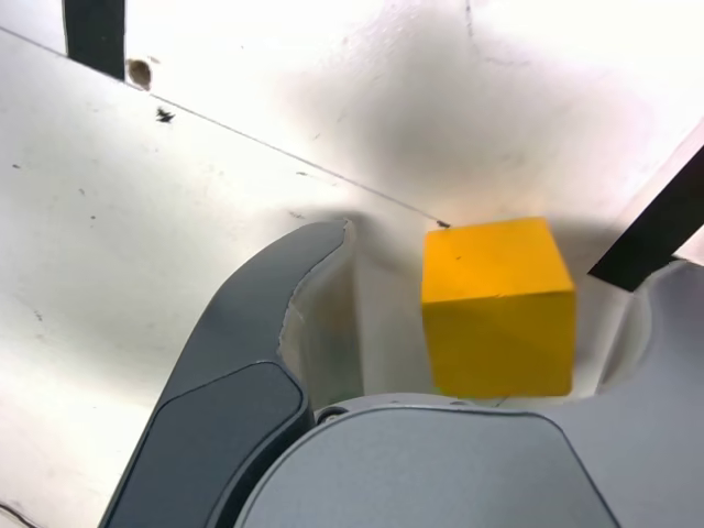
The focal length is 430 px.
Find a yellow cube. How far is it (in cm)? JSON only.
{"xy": [499, 303], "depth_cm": 10.8}
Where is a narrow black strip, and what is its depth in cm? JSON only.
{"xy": [94, 22], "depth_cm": 13.1}
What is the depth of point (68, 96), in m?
0.15
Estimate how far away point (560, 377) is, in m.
0.12
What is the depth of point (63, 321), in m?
0.21
